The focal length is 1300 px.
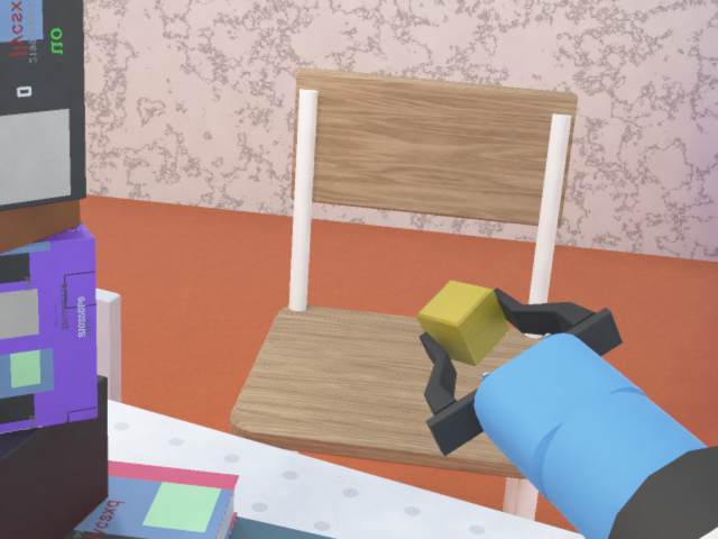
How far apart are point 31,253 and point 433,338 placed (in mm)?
204

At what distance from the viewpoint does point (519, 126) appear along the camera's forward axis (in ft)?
6.350

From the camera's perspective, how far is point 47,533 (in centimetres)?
64.7

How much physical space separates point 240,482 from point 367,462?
5.893 feet

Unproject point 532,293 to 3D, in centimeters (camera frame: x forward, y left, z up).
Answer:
(202.4, -27.0, -3.8)

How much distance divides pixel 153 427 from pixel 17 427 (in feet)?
0.720

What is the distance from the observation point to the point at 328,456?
2.564m

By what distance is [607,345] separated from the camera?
1.999 feet

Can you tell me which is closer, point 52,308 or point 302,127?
point 52,308

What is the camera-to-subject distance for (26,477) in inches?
24.31

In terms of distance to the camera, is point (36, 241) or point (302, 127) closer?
point (36, 241)

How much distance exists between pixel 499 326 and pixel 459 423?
79 millimetres

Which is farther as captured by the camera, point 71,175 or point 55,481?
point 55,481

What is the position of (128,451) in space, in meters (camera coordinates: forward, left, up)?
(0.802, 0.142, -0.113)

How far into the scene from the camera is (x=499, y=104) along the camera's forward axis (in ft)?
6.323

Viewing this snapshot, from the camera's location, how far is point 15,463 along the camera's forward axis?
23.83 inches

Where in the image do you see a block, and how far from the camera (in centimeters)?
[465, 321], 63.8 centimeters

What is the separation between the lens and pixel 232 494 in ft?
2.398
